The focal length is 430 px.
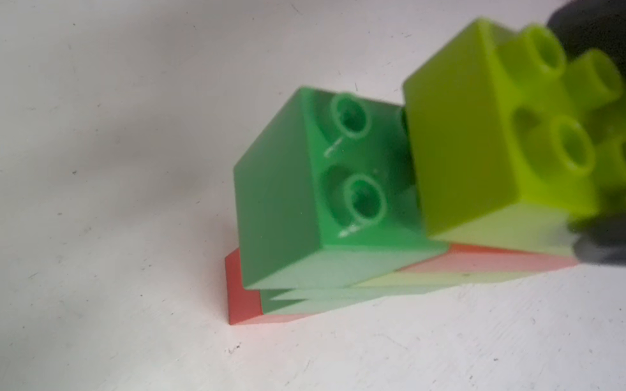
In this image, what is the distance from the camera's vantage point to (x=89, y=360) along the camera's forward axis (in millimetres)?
163

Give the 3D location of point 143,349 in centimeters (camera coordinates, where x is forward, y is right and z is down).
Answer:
(17.5, -7.4, 6.3)

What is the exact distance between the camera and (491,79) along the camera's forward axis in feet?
0.256

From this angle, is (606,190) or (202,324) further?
(202,324)

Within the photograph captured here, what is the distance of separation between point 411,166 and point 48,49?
19.1 centimetres

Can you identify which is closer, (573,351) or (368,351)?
(368,351)

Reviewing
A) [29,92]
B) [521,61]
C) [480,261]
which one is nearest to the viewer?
[521,61]

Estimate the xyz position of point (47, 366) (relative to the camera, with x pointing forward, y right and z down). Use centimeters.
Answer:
(15.4, -10.6, 6.4)

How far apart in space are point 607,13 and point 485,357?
232mm

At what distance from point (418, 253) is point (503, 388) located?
229mm

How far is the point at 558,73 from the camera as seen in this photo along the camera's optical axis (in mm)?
81

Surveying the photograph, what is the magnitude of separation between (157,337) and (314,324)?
8.2 cm

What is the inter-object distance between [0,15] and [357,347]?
9.23 inches

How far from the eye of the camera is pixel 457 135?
83 millimetres

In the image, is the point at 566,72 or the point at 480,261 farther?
the point at 480,261

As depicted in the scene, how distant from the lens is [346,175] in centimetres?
8.7

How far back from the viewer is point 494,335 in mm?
288

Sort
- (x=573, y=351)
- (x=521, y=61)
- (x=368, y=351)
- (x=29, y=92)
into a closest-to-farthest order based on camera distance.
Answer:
(x=521, y=61) < (x=29, y=92) < (x=368, y=351) < (x=573, y=351)

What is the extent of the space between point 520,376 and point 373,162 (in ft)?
0.843

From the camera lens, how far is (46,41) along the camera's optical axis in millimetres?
198

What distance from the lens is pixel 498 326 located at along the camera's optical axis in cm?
29.2

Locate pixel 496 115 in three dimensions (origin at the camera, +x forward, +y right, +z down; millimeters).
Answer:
(77, 29, -12)

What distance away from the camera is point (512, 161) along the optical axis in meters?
0.074
